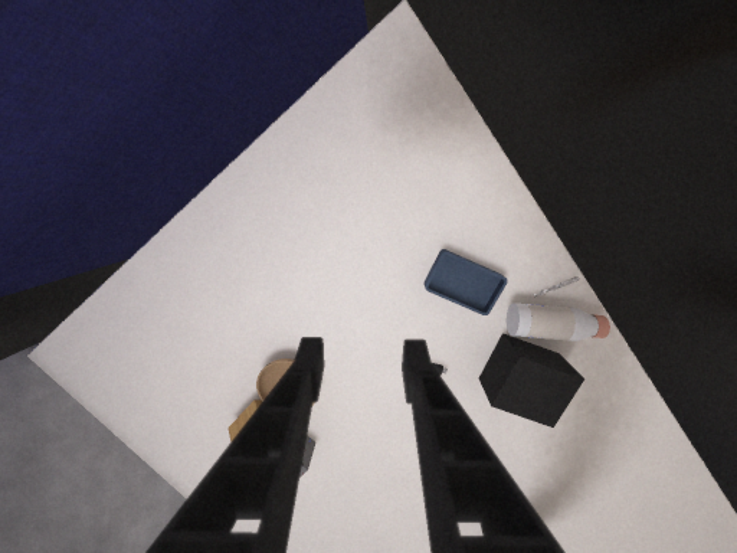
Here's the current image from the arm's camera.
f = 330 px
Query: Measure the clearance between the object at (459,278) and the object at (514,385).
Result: 44 mm
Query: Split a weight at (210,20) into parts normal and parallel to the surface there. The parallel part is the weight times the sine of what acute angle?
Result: 90°
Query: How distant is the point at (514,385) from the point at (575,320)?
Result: 111 mm
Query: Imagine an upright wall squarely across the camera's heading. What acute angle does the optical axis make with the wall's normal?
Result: 73°
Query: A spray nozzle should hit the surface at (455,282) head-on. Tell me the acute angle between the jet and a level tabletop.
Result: 90°
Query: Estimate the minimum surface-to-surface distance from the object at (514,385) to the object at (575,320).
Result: 9 mm
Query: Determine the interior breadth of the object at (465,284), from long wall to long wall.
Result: 51 mm
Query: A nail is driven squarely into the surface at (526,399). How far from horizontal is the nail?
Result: 90°
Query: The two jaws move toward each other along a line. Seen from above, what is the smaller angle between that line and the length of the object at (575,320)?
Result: 2°
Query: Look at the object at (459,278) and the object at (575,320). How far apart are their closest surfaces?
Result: 22 mm
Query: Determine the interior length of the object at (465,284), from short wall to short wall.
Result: 87 mm
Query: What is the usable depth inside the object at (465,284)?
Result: 14 mm
